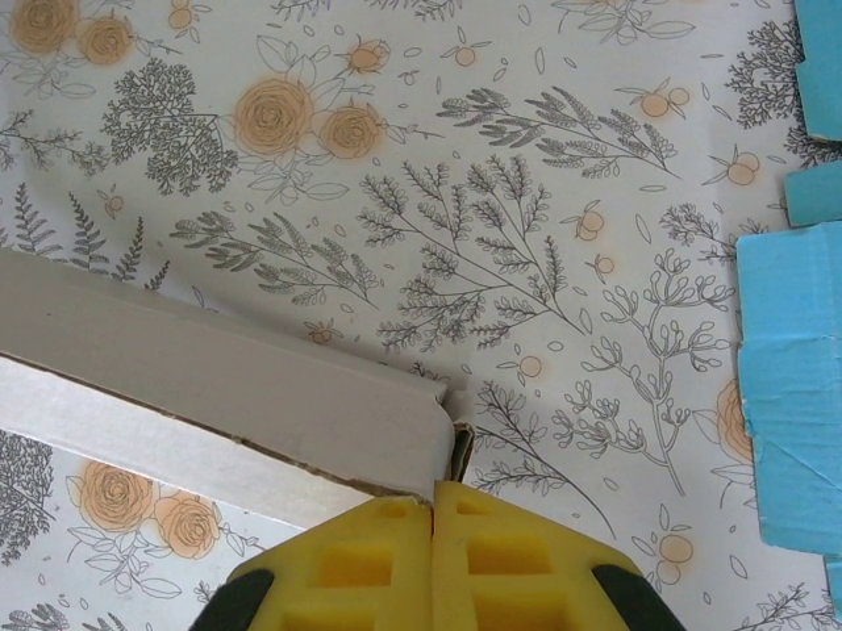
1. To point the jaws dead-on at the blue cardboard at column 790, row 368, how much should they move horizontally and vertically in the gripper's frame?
Right: 5.6 inches / down: 1.3 inches.
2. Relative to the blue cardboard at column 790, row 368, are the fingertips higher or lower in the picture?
Lower.
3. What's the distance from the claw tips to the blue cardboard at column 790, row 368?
7.0 inches.
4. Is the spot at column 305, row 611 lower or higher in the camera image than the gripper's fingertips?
Lower.
